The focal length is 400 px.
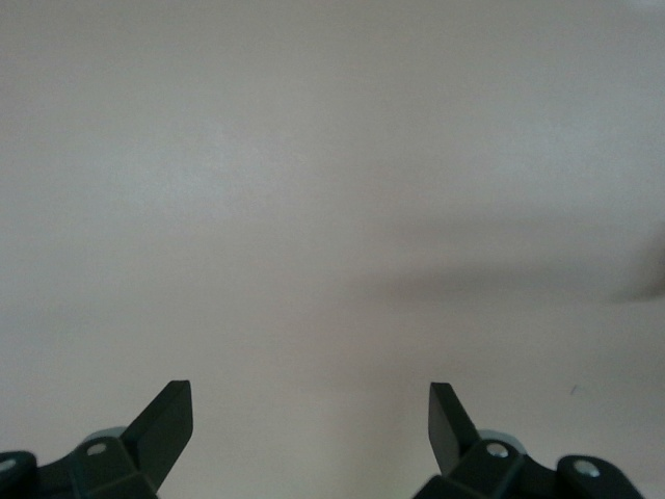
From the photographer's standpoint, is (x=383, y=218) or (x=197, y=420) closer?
(x=383, y=218)

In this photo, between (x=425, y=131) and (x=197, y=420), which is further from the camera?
(x=197, y=420)

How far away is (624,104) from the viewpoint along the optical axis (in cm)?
58.7

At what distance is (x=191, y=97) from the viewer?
582 mm

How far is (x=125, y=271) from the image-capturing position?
61.8 cm

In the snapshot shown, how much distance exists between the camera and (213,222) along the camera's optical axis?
60.8 cm

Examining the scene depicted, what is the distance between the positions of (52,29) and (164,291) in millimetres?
405

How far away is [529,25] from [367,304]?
46.8 cm

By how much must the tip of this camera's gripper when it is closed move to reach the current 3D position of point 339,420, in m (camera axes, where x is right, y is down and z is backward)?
(0.016, 0.210, -0.492)

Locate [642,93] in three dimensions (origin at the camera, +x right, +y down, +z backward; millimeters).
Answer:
(449, -236, -585)

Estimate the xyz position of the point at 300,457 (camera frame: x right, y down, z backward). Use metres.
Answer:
(-0.058, 0.339, -0.665)

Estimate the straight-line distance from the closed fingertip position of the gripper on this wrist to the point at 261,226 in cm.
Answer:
46.9

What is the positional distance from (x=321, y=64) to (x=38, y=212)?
47.8cm

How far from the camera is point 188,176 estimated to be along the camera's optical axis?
598 millimetres

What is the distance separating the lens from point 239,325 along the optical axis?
63.2cm

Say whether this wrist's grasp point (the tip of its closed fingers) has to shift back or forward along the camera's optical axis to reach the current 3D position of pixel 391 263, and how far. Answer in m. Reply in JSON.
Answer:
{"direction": "forward", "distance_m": 0.455}

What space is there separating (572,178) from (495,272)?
0.181 meters

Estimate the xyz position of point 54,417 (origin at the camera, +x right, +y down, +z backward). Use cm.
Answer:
(-46.0, 26.7, -65.3)

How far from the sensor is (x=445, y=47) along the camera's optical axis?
57.4 cm

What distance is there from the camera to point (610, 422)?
2.164 feet

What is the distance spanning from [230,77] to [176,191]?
18.5 cm

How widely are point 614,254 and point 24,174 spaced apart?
906mm

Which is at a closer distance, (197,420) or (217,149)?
(217,149)

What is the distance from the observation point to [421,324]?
2.078 ft

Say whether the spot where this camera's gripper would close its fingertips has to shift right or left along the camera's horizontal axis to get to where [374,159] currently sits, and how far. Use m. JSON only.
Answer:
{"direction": "right", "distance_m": 0.068}
